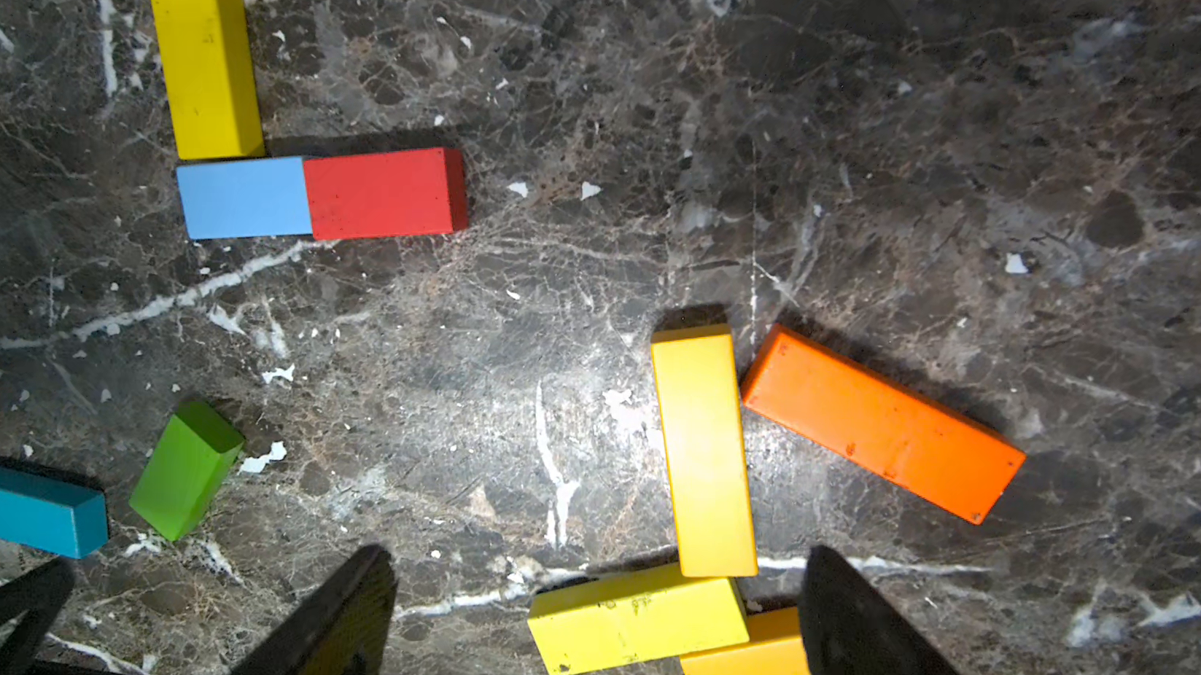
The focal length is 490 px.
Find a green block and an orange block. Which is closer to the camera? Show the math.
Green block: pixel (197, 450), depth ≈ 22.4 cm
Orange block: pixel (902, 435), depth ≈ 16.7 cm
Compare the depths: 16.7 < 22.4
Answer: orange block
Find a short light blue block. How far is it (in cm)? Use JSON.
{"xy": [37, 512], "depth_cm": 25.0}
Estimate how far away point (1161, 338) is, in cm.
16.0
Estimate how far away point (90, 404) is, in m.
0.250
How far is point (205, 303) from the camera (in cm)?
22.6
